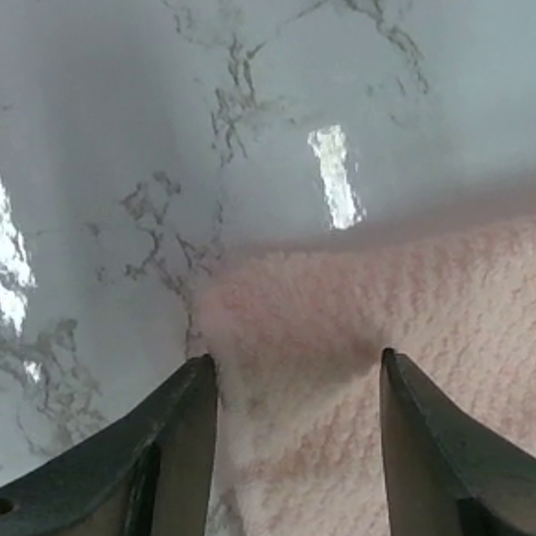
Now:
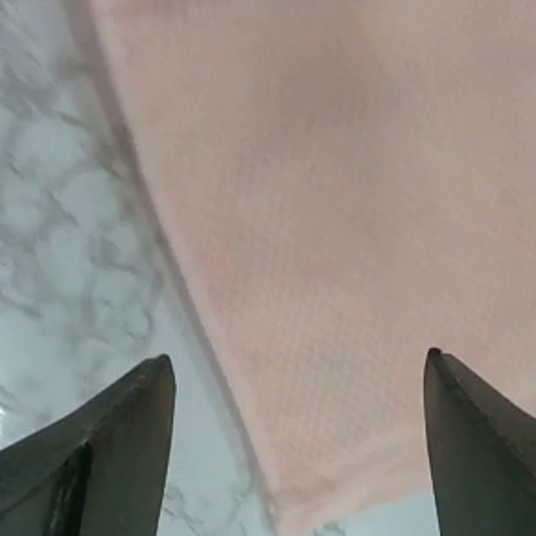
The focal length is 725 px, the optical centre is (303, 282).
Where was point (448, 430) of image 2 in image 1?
on the gripper
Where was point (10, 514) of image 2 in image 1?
on the gripper
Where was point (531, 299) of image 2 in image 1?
out of view
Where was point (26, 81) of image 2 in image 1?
hidden
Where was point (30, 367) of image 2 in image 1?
out of view
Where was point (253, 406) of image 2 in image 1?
out of view
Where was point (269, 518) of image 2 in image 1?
out of view
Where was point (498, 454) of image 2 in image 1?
on the gripper
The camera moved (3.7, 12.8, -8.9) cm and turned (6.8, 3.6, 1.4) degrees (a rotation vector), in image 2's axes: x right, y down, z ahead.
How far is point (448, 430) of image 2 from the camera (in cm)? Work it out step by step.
In image 1: it moves with the camera, so can't triangulate
Estimated depth ≈ 12.5 cm
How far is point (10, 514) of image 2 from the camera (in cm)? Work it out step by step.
In image 1: it moves with the camera, so can't triangulate
Estimated depth ≈ 7.1 cm
